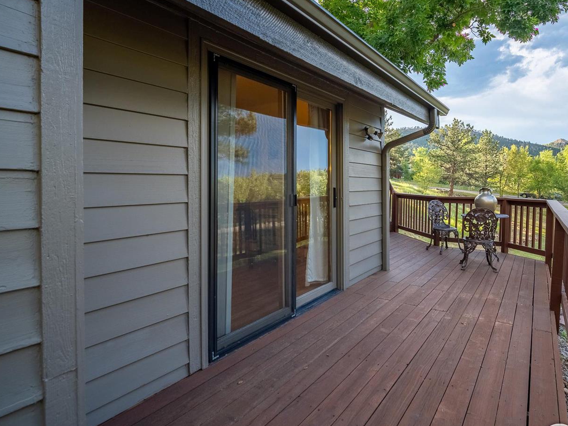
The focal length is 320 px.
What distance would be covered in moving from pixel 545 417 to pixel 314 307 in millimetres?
1800

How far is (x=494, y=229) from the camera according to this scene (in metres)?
4.15

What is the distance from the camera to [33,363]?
1.02 meters

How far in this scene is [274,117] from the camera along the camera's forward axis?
256 cm

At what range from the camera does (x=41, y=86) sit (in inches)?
37.4

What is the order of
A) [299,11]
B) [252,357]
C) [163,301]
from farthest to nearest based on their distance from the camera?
[252,357]
[163,301]
[299,11]

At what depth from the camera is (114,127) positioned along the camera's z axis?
166cm

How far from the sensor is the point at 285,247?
270 centimetres

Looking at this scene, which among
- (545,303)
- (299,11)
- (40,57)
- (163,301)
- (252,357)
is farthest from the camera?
(545,303)

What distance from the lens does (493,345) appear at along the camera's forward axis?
7.66 feet

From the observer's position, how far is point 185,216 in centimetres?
196

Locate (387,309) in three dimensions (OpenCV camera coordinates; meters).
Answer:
(0.98, 0.90, 3.02)

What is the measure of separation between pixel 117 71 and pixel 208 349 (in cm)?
172

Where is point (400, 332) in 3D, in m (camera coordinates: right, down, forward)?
(0.93, 0.94, 2.57)

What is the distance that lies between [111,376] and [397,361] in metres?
1.68

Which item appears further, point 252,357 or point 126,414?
point 252,357

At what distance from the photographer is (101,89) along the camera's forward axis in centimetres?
159

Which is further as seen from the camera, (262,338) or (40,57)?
(262,338)

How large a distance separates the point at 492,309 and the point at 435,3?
17.6ft

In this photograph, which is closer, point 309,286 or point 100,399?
point 100,399

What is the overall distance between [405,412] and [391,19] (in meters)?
5.67

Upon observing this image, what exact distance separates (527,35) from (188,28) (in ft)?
22.5

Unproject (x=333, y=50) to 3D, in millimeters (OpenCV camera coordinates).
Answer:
(332, -1078, 2021)
